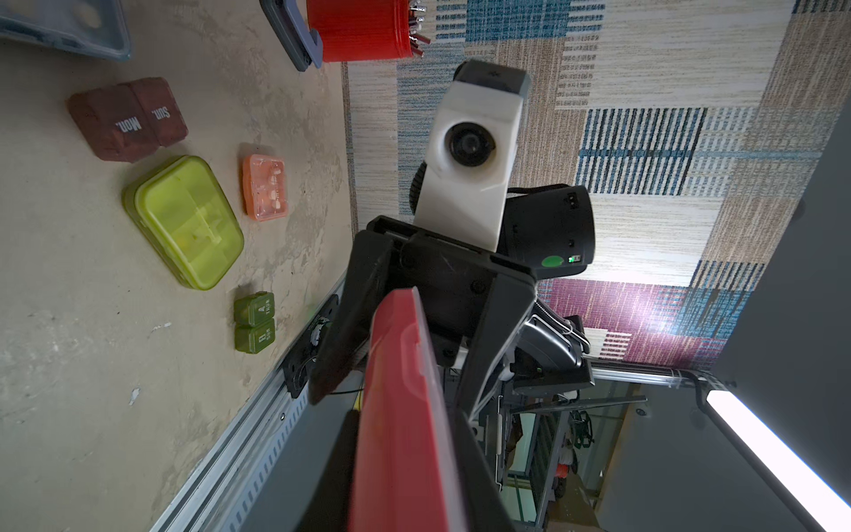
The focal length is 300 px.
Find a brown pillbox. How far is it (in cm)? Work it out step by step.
Location: (152, 91)
Opposite edges: (146, 115), (174, 98)
Apparent size = √((174 - 146)² + (115 - 98)²) = 33 px
Physical size ≈ 2.4 cm
Distance from the camera = focal length × physical size / apparent size = 300 × 2.4 / 33 = 21.8 cm
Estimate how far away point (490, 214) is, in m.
0.16
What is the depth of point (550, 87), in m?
0.60
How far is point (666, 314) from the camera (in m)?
0.73
